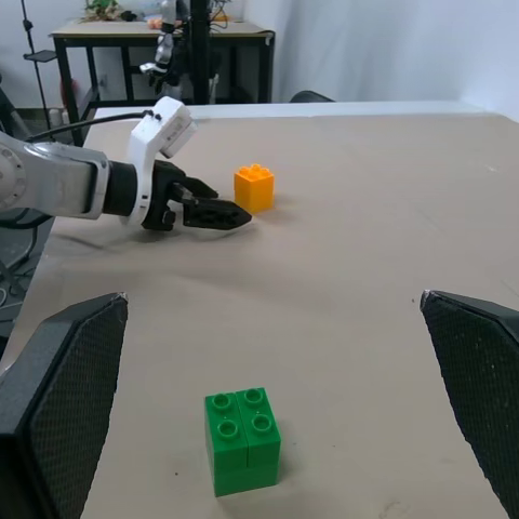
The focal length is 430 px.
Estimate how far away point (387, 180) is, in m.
0.55
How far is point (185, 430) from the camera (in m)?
0.23
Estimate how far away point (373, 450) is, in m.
0.22
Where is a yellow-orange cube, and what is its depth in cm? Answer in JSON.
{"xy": [253, 186], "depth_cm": 44.1}
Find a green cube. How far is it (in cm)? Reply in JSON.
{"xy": [242, 438], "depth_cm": 18.9}
